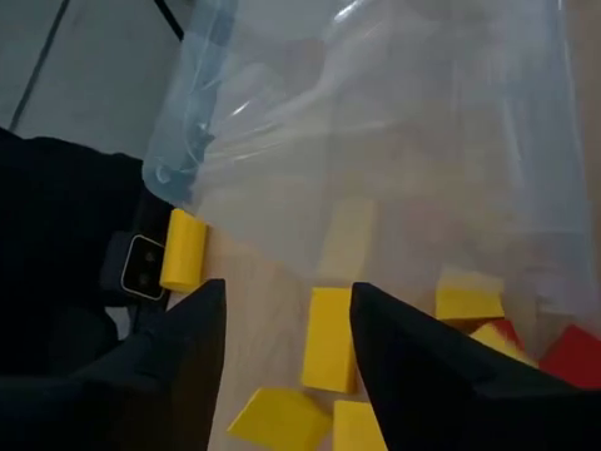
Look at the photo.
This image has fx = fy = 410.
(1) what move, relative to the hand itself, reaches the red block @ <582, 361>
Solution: right 5.0 inches, down 2.1 inches, forward 1.5 inches
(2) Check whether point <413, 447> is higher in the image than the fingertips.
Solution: no
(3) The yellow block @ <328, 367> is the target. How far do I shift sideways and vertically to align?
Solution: right 1.5 inches, down 4.1 inches
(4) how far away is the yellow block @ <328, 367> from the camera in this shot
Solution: 9.3 inches
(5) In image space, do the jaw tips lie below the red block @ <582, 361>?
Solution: no
